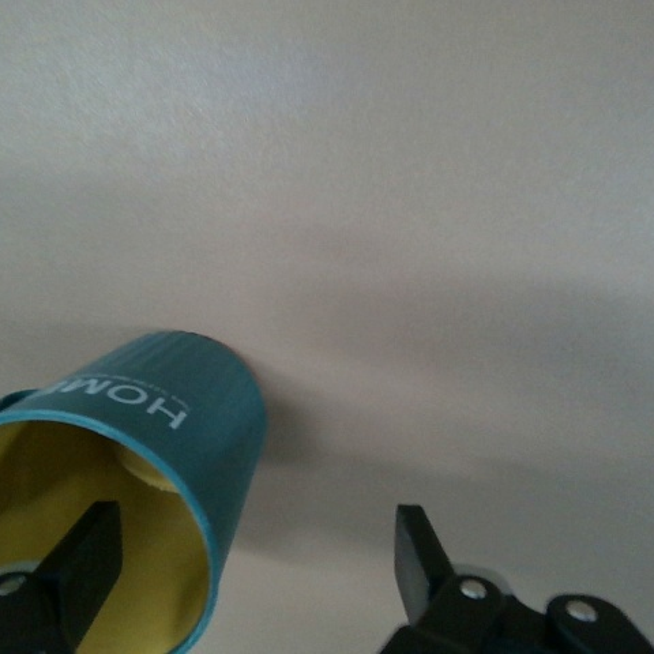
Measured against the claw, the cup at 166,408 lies left.
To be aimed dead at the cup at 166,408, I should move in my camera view up.
